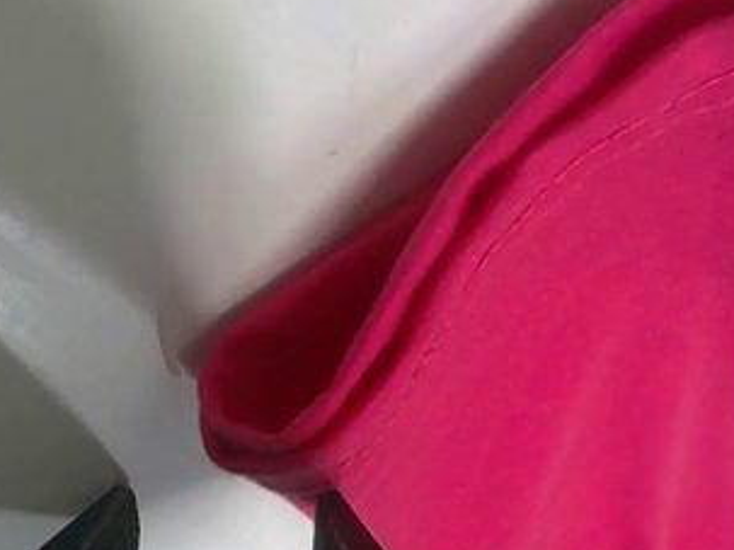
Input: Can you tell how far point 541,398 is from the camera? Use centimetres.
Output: Looks like 19.1 centimetres.
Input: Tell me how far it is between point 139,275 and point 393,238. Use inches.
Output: Best guess: 1.5 inches.
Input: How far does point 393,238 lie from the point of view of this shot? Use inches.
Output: Approximately 5.3 inches.
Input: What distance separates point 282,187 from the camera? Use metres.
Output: Its depth is about 0.119 metres.
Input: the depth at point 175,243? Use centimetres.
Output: It's 11.4 centimetres away.
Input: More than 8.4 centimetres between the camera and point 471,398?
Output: yes
